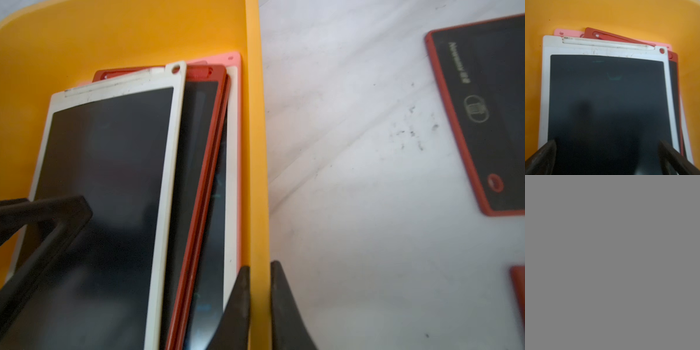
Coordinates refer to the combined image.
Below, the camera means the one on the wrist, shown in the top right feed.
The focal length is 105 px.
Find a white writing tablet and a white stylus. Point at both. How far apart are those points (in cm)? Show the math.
White writing tablet: pixel (605, 92), depth ≈ 11.4 cm
White stylus: pixel (608, 44), depth ≈ 12.2 cm
Offset in the image plane ≈ 5.2 cm
Depth offset = 12.2 - 11.4 = 0.8 cm
Straight-line distance = sqrt(offset in the image plane^2 + depth offset^2) = sqrt(5.2^2 + 0.8^2) = 5.3 cm
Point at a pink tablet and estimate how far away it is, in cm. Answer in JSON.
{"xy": [569, 31], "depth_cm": 14.4}
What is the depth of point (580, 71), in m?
0.11
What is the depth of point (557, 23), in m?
0.14
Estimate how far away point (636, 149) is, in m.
0.11
